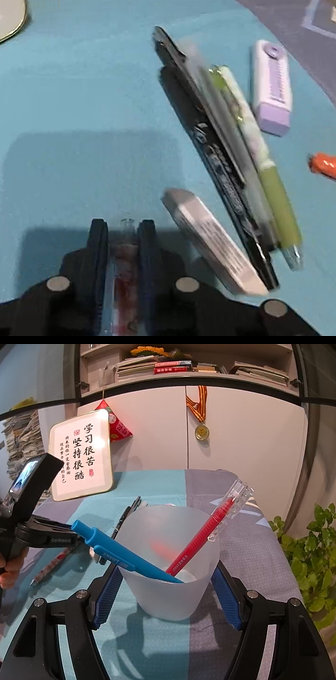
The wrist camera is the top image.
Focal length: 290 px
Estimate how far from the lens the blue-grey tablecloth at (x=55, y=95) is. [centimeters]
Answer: The camera is 15.9 centimeters from the blue-grey tablecloth at (x=55, y=95).
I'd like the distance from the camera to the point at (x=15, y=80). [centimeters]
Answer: About 16.1 centimeters from the camera.
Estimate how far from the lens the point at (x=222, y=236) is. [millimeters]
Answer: The depth is 124 millimeters.
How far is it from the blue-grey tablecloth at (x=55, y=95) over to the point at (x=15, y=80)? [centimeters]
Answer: About 3.3 centimeters.
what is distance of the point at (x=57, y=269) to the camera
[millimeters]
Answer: 116 millimeters from the camera.
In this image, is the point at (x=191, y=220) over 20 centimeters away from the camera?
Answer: no
